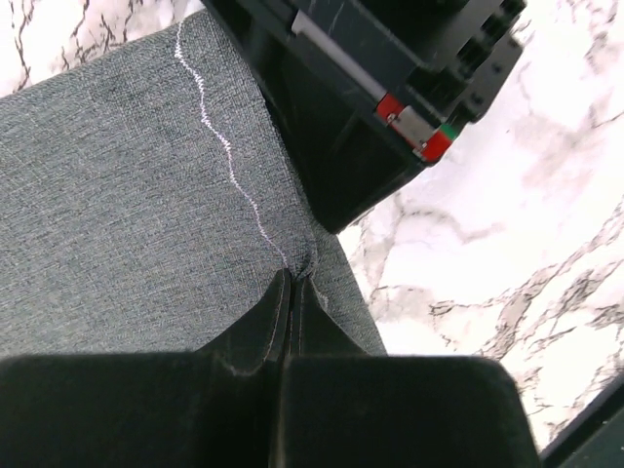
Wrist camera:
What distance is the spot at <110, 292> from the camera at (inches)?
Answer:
6.7
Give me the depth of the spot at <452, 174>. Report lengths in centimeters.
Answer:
18.4
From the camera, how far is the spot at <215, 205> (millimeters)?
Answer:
153
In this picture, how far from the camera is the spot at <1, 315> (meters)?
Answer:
0.176
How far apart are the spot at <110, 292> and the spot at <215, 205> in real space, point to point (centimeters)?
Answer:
6.6
